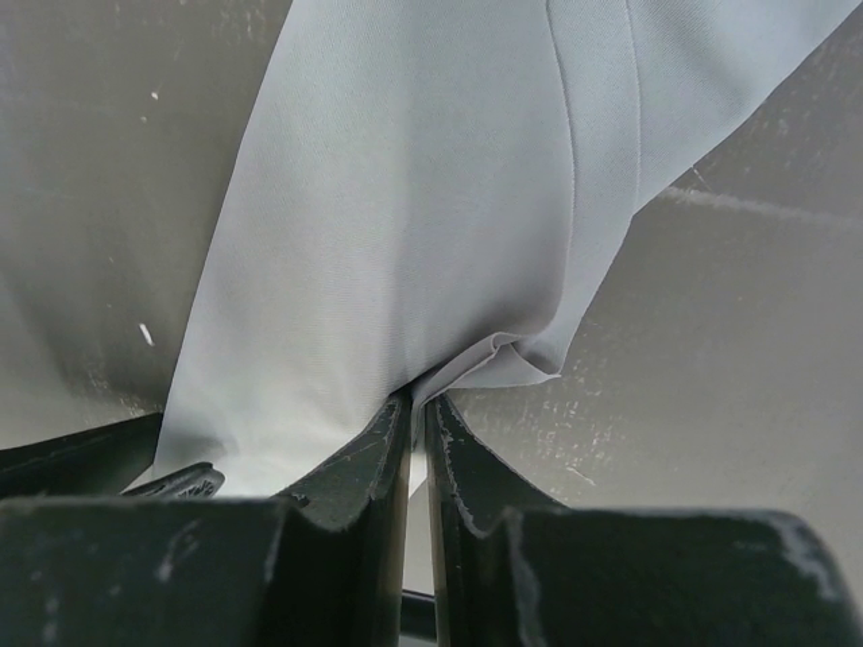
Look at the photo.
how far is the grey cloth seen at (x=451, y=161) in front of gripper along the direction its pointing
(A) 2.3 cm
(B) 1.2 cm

B

